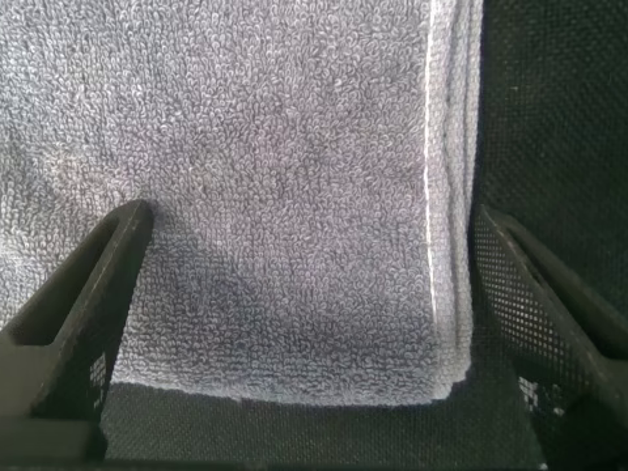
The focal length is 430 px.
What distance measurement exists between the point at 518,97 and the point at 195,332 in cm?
11.3

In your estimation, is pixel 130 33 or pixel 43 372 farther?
pixel 130 33

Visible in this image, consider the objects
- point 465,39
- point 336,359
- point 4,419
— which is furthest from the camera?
point 336,359

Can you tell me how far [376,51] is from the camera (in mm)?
110

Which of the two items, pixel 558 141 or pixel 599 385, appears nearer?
pixel 599 385

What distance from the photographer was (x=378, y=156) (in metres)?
0.117

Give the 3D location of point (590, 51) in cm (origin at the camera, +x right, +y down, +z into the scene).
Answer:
(6.8, -4.5, 11.2)

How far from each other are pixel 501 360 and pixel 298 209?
0.076 metres

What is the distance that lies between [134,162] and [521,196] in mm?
109

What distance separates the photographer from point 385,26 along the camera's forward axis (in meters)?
0.109

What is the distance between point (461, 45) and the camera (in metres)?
0.110

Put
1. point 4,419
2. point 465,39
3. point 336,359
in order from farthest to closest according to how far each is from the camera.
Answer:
point 336,359
point 465,39
point 4,419

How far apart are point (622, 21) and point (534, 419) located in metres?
0.096

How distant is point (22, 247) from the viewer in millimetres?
125

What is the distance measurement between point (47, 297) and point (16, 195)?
5.9cm

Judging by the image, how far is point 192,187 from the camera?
0.121 metres

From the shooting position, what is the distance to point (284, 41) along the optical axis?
11.0 cm

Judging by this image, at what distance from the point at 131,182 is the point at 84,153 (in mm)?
16

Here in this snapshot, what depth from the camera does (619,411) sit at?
0.239 ft

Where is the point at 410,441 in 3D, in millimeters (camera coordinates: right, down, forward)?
(31, 68, 142)

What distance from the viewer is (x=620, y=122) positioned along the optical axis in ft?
0.377

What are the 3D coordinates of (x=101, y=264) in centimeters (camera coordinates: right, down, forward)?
(-4.9, 0.7, 9.3)
